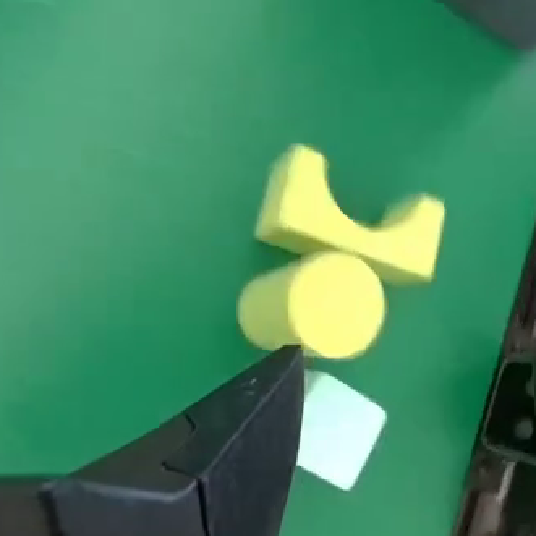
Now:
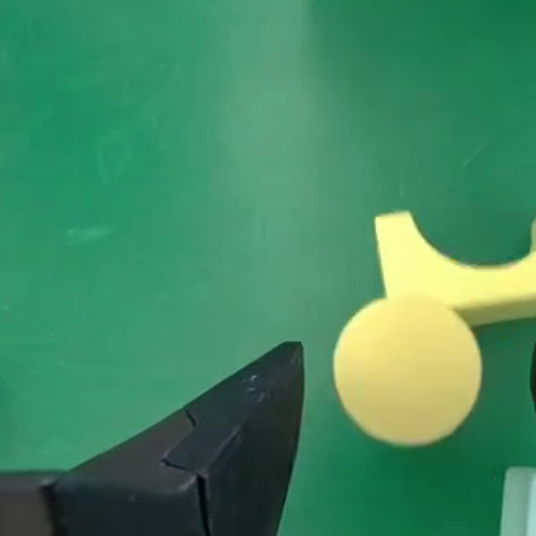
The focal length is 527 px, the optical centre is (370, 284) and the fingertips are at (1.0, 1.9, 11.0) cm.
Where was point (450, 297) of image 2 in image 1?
[323, 230]
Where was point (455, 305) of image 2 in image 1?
[322, 237]
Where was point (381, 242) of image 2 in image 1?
[295, 163]
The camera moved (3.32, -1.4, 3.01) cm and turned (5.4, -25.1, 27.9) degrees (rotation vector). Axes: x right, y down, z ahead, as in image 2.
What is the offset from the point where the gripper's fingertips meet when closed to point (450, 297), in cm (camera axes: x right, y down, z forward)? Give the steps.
Match in image 1: (323, 230)
Lens distortion: small
Corrected for the turn = (323, 230) rotated by (-5.4, 25.1, -27.9) degrees = (543, 249)
Shift in x = 543 − 450 = 93 px
Pixels from centre = 543 − 370 = 173 px
Depth = (focal length × move right − pixels from centre × move ahead) / shift = (527 × 3.32 − 173 × 3.01) / 93 = (1749.64 − 520.73) / 93 = 1228.91 / 93 = 13.2 cm
Right of the camera = (x − centre x) × depth / focal length = (450 − 370) × 13.2 / 527 = 2.0 cm
Down from the camera = (y − centre y) × depth / focal length = (297 − 284) × 13.2 / 527 = 0.3 cm
From the fingertips = (right, down, depth) − fingertips = (2.0, 0.3, 13.2) − (1.0, 1.9, 11.0) = (1.0, -1.6, 2.2) cm
Would the fingertips close on that exact spot? no
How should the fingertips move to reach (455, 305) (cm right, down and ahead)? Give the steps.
Match in image 1: (322, 237)
Lens distortion: small
Corrected for the turn = (322, 237) rotated by (-5.4, 25.1, -27.9) degrees = (546, 256)
Shift in x = 546 − 455 = 91 px
Pixels from centre = 546 − 370 = 176 px
Depth = (focal length × move right − pixels from centre × move ahead) / shift = (527 × 3.32 − 176 × 3.01) / 91 = (1749.64 − 529.76) / 91 = 1219.88 / 91 = 13.4 cm
Right of the camera = (x − centre x) × depth / focal length = (455 − 370) × 13.4 / 527 = 2.2 cm
Down from the camera = (y − centre y) × depth / focal length = (305 − 284) × 13.4 / 527 = 0.5 cm
From the fingertips = (right, down, depth) − fingertips = (2.2, 0.5, 13.4) − (1.0, 1.9, 11.0) = (1.2, -1.4, 2.4) cm
Would the fingertips close on that exact spot? no
